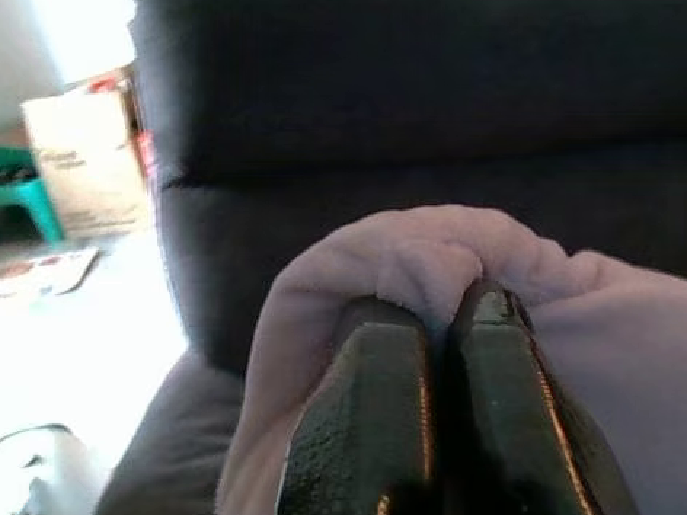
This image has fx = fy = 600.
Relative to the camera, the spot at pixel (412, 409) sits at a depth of 2.5in.
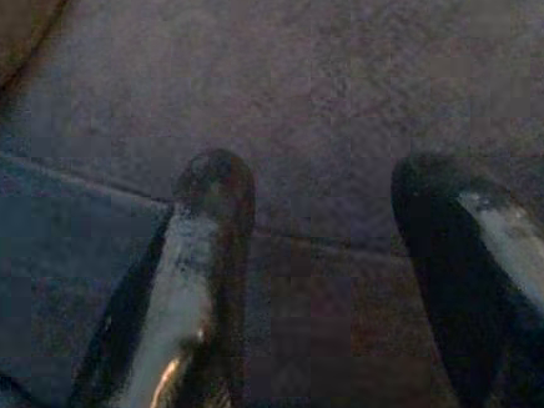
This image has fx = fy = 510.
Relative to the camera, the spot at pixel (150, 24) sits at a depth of 7.4in.
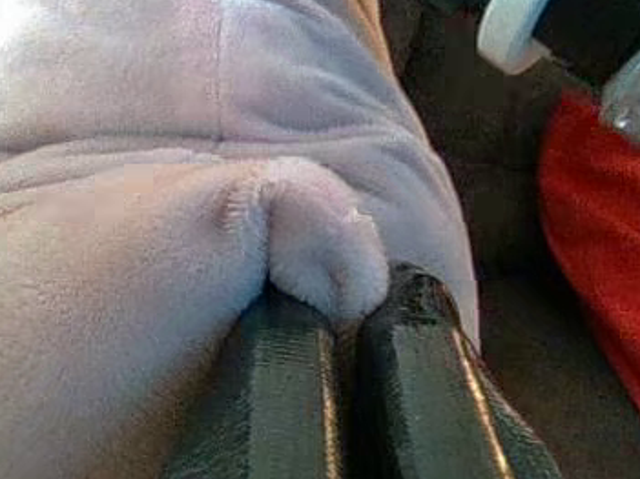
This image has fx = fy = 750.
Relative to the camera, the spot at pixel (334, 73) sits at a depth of 6.0in.
